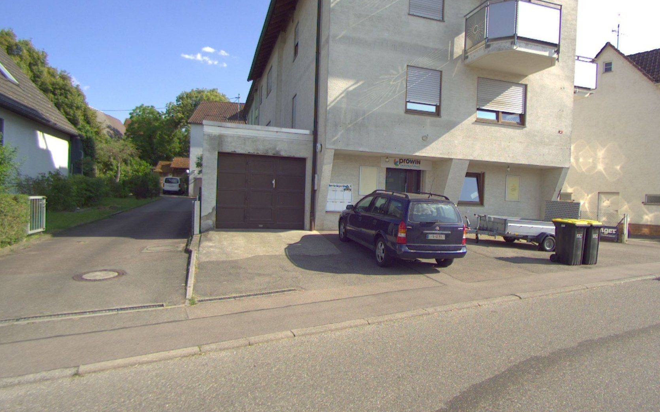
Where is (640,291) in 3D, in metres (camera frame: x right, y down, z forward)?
(5.55, 1.47, 6.79)

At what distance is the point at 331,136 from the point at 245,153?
2622mm

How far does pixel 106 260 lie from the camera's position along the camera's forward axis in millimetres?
7334

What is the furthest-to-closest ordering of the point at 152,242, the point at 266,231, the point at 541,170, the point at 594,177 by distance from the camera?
the point at 594,177 > the point at 541,170 > the point at 266,231 > the point at 152,242

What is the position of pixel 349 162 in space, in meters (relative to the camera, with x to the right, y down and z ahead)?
(0.61, -1.31, 12.14)

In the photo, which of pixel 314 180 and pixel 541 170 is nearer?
pixel 314 180

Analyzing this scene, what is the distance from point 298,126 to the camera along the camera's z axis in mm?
14228

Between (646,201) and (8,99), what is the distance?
2856cm

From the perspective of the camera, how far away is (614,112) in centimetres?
2111

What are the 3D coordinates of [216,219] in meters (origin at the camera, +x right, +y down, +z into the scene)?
(-3.25, 0.38, 11.36)

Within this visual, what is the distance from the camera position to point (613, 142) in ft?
69.4

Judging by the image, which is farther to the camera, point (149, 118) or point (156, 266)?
point (149, 118)

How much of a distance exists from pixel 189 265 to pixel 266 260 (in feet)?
4.73

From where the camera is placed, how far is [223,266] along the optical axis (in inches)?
284

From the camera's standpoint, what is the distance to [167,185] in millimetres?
43357

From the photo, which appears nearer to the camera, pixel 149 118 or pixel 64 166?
pixel 64 166

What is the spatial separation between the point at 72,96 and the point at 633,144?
38729 mm

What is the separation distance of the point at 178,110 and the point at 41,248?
6277 centimetres

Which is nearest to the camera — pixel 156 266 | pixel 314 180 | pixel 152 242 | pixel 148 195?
pixel 156 266

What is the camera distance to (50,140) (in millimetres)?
18487

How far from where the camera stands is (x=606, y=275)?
8.02 metres

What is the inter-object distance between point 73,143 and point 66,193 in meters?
5.35

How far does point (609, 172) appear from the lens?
21.3 meters
